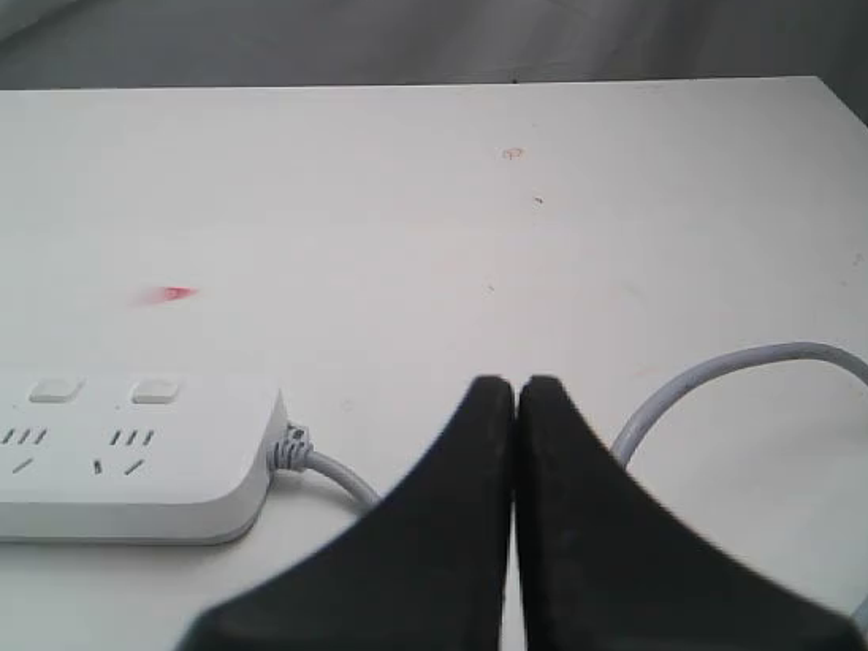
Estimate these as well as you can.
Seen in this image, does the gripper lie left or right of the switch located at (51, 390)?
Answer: right
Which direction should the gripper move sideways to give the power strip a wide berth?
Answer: right
